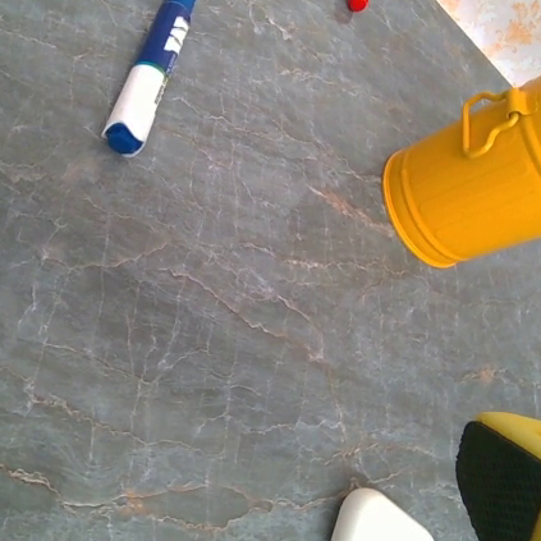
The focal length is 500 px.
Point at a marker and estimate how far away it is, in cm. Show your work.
Location: (131, 120)
Edges: (139, 55), (171, 68)
Apparent size = sqrt((171 - 139)^2 + (68 - 55)^2) = 35 px
True size: about 1.7 cm
Distance = focal length * true size / apparent size = 500 * 1.7 / 35 = 24.3 cm
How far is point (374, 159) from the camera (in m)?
0.355
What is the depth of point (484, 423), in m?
0.086
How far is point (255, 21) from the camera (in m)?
0.332
